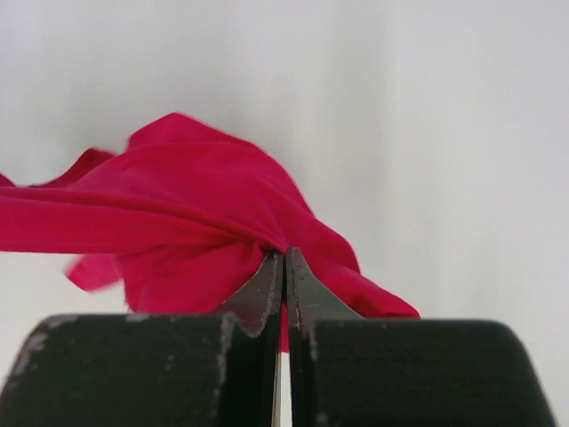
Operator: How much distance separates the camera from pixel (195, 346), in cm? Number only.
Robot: 3.3
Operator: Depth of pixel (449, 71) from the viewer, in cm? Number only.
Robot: 41.4
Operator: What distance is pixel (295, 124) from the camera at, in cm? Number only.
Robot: 41.4
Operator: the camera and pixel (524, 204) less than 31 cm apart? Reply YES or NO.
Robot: NO.
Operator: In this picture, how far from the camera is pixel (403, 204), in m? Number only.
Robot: 0.404
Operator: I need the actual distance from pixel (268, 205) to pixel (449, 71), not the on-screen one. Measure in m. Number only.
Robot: 0.350
